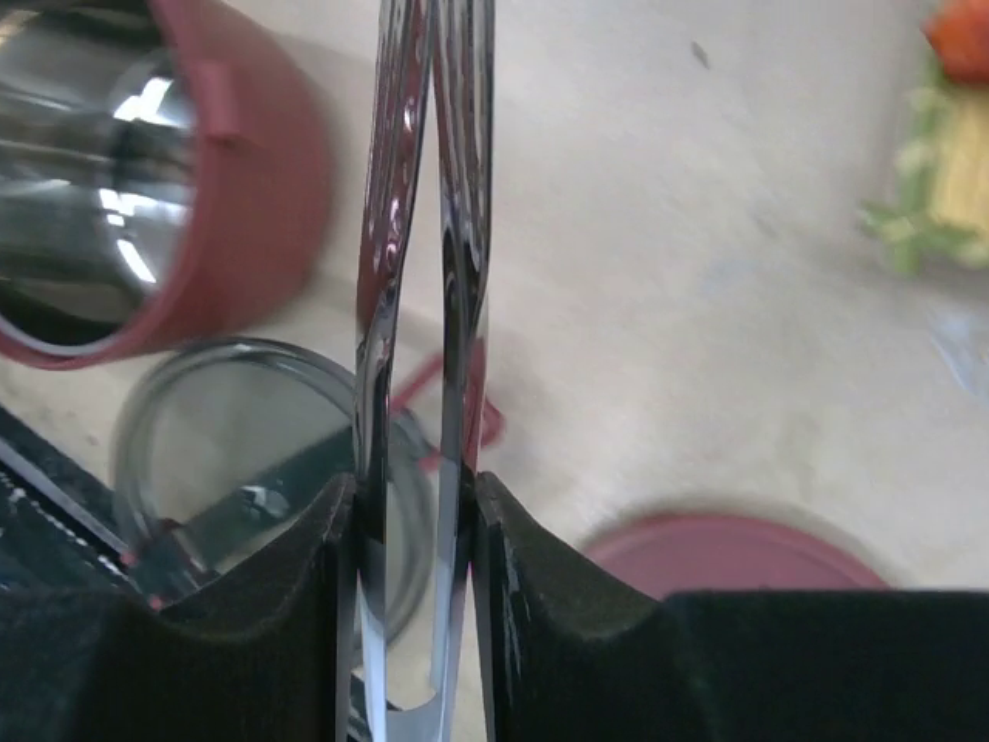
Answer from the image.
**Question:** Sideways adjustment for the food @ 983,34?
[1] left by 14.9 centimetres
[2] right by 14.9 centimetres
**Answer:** [2] right by 14.9 centimetres

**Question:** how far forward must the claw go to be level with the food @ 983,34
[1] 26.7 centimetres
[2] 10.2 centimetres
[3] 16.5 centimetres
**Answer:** [2] 10.2 centimetres

